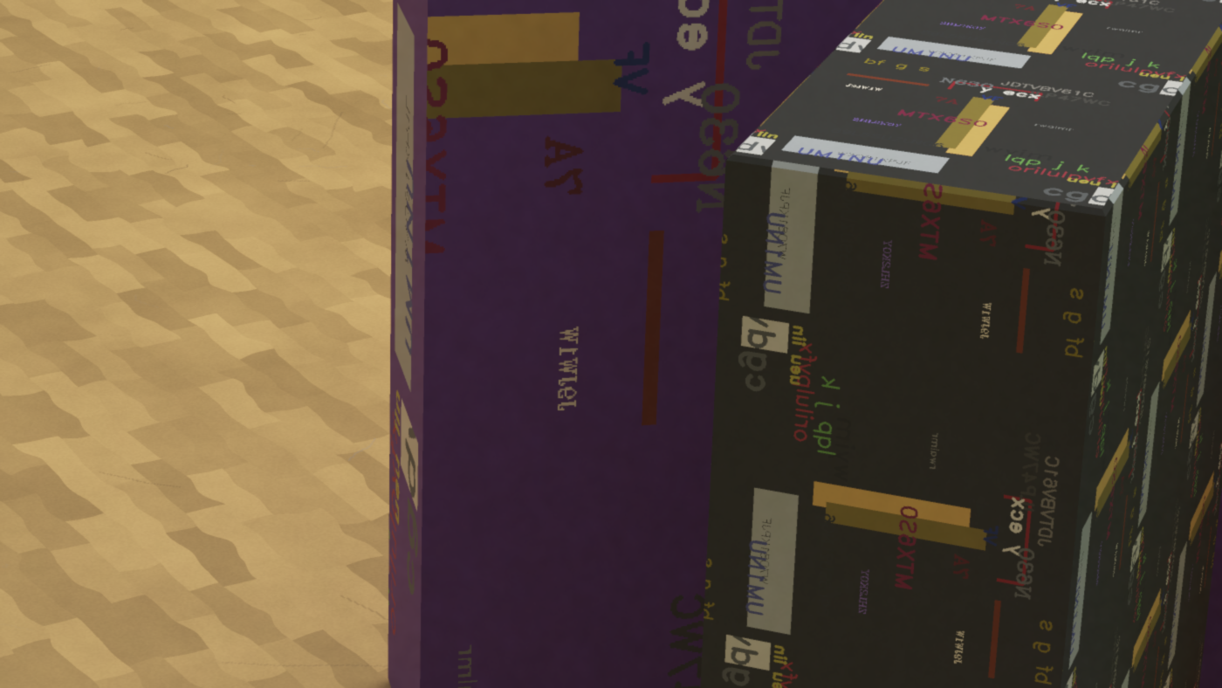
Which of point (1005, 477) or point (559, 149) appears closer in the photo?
point (1005, 477)

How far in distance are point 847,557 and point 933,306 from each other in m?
0.045

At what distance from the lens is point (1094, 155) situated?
1.663ft

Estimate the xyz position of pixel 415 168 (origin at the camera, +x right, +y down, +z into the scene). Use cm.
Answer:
(-4.2, -3.7, 71.7)

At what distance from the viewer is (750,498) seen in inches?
20.53

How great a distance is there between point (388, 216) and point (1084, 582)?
594mm

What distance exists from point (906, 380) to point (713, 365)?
9.05 inches

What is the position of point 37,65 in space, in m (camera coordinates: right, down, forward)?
(-0.209, -0.101, 1.222)

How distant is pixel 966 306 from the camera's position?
0.497 m

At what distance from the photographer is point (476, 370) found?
72.3 centimetres

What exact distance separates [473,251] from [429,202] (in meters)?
0.015

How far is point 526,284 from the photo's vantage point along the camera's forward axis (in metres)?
0.717

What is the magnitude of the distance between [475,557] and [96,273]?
332 mm

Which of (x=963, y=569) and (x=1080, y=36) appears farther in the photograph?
(x=1080, y=36)

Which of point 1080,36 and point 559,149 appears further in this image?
point 559,149

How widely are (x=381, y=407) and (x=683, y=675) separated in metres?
0.213

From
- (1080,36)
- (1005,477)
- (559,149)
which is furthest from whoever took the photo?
(559,149)

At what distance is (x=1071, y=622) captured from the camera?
0.515 meters

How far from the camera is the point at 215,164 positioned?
1132 millimetres

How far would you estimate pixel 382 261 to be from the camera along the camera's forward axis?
1.055 m

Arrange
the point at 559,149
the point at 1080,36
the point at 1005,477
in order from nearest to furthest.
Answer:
the point at 1005,477 < the point at 1080,36 < the point at 559,149

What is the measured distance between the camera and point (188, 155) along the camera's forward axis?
3.737 feet

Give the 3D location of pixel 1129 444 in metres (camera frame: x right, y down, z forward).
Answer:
(0.084, 0.016, 0.543)
